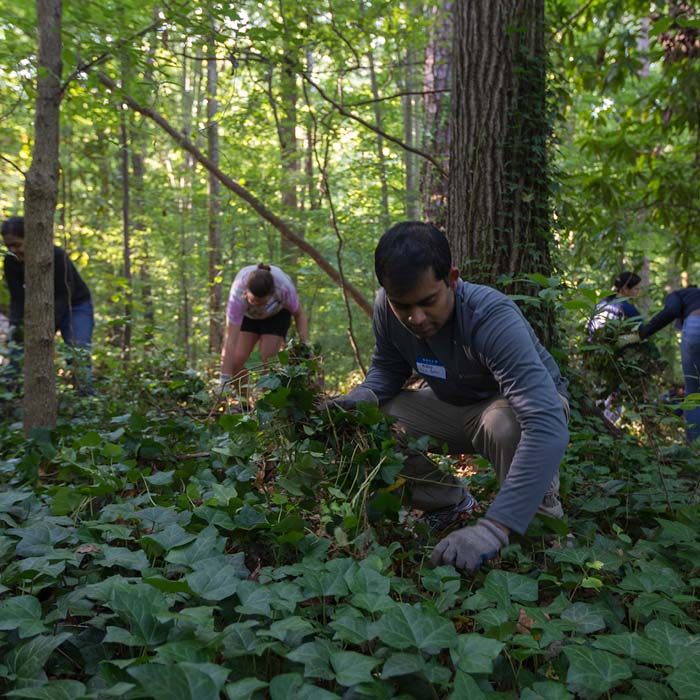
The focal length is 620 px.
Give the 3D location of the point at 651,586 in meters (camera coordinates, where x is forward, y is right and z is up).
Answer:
(2.06, 1.01, -0.79)

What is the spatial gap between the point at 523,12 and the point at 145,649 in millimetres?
4538

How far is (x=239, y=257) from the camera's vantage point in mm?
12727

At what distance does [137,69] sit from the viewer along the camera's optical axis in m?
4.26

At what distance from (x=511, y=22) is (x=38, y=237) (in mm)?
3455

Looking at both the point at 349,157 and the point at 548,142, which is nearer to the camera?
the point at 548,142

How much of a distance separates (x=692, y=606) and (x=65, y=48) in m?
4.38

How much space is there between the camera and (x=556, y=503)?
8.93 feet

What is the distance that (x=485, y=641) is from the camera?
5.16 feet

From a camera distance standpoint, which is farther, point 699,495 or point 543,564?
point 699,495

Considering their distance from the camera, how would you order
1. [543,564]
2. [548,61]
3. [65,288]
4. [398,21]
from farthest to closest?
[398,21]
[65,288]
[548,61]
[543,564]

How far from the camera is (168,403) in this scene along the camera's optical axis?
4844mm

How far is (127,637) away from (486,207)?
367cm

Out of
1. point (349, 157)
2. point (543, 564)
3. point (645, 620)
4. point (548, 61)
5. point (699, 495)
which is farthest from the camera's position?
point (349, 157)

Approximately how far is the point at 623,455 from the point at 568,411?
1.07 metres

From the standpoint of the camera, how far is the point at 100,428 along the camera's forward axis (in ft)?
13.2

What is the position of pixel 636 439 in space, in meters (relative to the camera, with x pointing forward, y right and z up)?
(4.07, 1.89, -0.59)

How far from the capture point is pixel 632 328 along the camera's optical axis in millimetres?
3664

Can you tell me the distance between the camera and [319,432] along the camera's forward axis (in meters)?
2.64

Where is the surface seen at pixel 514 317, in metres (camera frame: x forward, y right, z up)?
(2.50, 0.67, 0.13)

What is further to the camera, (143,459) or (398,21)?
(398,21)

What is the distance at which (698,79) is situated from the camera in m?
4.77

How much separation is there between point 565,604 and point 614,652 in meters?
0.27
